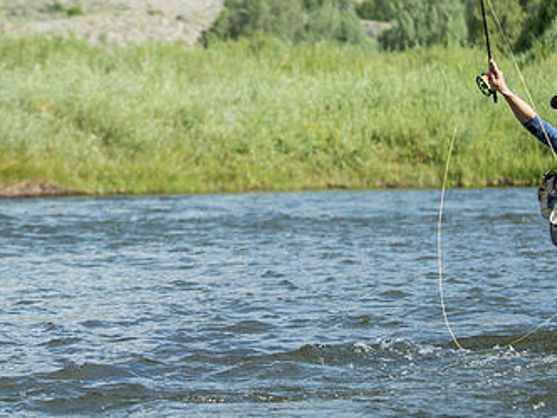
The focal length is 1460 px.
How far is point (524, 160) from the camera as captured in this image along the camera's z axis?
24610 mm

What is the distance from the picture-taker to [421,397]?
8631 mm

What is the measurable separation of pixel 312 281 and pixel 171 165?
11159mm

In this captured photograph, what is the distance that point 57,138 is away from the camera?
79.2 feet

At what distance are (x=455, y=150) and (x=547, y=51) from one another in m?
9.91

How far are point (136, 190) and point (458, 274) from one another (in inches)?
410

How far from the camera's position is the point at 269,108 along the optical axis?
26116 millimetres

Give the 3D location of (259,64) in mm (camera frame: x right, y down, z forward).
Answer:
(-415, -3099, 31299)

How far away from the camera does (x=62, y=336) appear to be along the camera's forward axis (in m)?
10.6

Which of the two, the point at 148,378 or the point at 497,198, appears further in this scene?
the point at 497,198

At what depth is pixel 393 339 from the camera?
34.5 feet

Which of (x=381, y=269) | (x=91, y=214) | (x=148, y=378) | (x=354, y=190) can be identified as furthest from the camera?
(x=354, y=190)

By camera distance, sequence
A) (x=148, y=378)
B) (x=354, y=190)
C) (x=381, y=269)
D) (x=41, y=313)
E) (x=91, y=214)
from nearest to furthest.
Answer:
(x=148, y=378)
(x=41, y=313)
(x=381, y=269)
(x=91, y=214)
(x=354, y=190)

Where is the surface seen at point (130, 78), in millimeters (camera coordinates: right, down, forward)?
(-2827, -2490, 27635)

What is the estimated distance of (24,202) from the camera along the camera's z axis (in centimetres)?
2186

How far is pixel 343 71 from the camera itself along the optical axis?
29.9 meters

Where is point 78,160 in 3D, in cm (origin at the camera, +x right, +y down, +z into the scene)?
(-330, -80, 2392)

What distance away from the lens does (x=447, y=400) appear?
335 inches

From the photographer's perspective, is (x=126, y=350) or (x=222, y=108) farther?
(x=222, y=108)

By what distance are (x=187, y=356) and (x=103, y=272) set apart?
446 cm

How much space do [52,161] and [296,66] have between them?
8.33 metres

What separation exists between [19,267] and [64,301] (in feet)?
7.56

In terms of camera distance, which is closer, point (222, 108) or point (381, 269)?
point (381, 269)
